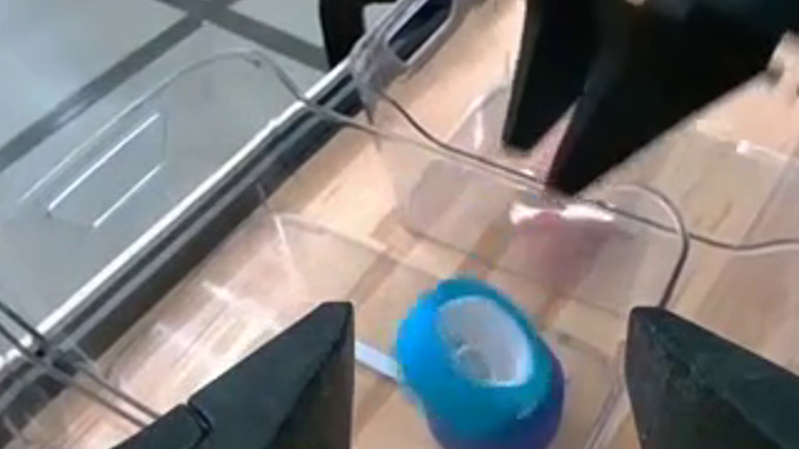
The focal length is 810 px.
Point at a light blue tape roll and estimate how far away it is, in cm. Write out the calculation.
Position in the image: (475, 357)
Edges: (417, 304), (528, 415)
Size in the image = √((528 − 417)² + (415 − 304)²) = 157 px
Physical size ≈ 6.5 cm
Depth = focal length × physical size ÷ size in the image = 810 × 6.5 ÷ 157 = 33.5 cm
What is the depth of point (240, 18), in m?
2.19
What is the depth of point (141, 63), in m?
2.08
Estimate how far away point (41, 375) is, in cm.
39.6
